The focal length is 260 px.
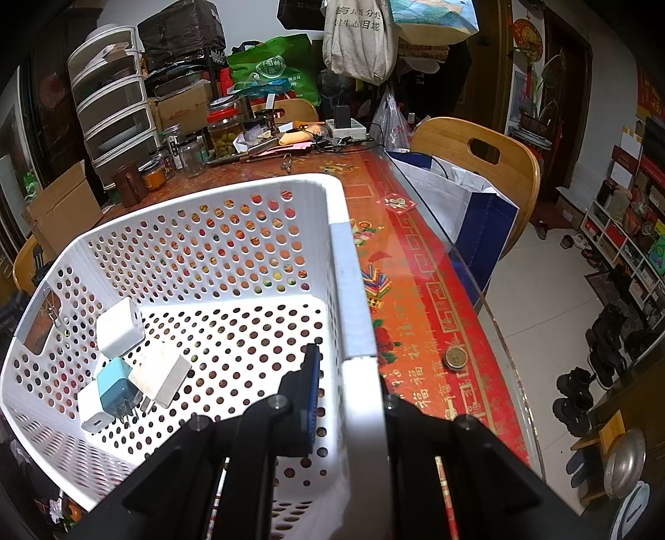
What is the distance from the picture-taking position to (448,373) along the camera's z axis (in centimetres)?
19.4

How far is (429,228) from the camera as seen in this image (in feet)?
1.101

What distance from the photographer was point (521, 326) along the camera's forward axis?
3.492ft

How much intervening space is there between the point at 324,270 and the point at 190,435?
0.564 ft

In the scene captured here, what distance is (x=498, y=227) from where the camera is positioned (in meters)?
0.442

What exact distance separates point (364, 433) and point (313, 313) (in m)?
0.175

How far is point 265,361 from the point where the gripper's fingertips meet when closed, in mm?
99

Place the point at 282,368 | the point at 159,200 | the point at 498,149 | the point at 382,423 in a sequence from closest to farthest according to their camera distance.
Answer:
the point at 382,423
the point at 282,368
the point at 498,149
the point at 159,200

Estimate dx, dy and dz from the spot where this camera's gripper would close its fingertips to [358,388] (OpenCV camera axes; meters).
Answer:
(0.007, -0.006, -0.058)

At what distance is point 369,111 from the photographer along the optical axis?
0.802 meters

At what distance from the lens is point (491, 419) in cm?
16.0

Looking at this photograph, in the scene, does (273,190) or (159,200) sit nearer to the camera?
(273,190)

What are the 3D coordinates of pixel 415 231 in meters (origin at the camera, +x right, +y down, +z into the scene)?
(0.116, -0.074, 0.330)

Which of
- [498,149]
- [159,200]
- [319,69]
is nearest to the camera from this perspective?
[498,149]

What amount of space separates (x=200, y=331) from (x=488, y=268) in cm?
57.3

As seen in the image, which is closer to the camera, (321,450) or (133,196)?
(321,450)

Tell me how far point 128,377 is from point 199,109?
3.639 feet

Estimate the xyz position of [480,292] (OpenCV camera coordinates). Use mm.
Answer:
(168, 7, 250)

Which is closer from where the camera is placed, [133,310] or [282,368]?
[282,368]

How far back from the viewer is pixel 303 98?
907 mm

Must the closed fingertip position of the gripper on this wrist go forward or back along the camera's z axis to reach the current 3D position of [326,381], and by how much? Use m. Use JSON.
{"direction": "forward", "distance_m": 0.059}

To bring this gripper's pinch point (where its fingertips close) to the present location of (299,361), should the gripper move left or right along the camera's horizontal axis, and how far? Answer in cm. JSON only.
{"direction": "left", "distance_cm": 2.6}

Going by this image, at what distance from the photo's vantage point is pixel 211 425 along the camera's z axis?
0.219ft

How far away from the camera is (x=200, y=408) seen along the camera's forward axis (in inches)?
6.83

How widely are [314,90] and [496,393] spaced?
123.8 centimetres

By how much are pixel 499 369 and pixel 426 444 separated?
0.185 metres

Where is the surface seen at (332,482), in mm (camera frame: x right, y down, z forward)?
(2, 133, 136)
